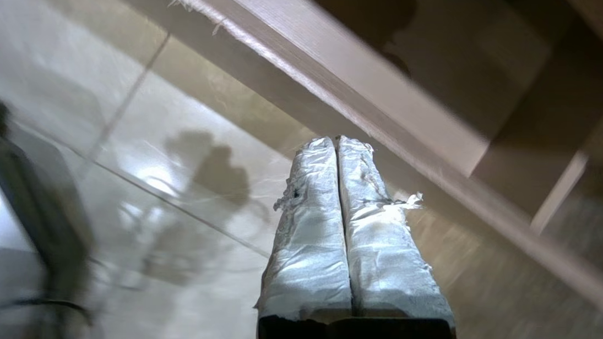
(1) Along the viewing direction, how far away is point (107,297)? Reply in plain English.
Solution: Approximately 57 cm.
(2) Along the viewing direction, how far away is point (507,67)? Reply in plain English.
Solution: Approximately 41 cm.
(3) Along the viewing direction, how far away is point (435,83)? Reply in plain English.
Solution: Approximately 40 cm.
(4) Along the viewing direction, how far away is point (577,109)? Reply in plain English.
Solution: Approximately 34 cm.
(5) Along the viewing direction, how far away is point (104,328)? Reply in plain English.
Solution: Approximately 58 cm.
